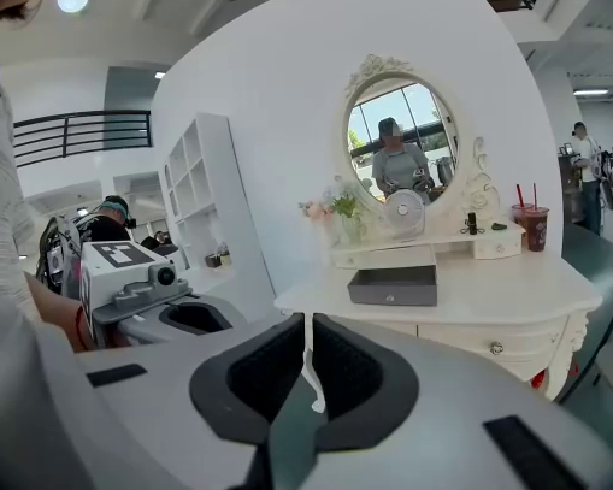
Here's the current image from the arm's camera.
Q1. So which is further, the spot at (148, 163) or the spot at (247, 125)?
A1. The spot at (148, 163)

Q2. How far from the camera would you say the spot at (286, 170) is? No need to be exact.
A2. Around 1015 millimeters

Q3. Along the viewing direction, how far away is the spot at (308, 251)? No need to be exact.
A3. Around 1117 millimeters

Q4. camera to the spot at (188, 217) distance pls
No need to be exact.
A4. Around 1492 millimeters

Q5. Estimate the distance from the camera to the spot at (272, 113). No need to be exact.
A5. Around 934 millimeters

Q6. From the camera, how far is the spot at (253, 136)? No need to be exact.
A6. Around 1080 millimeters

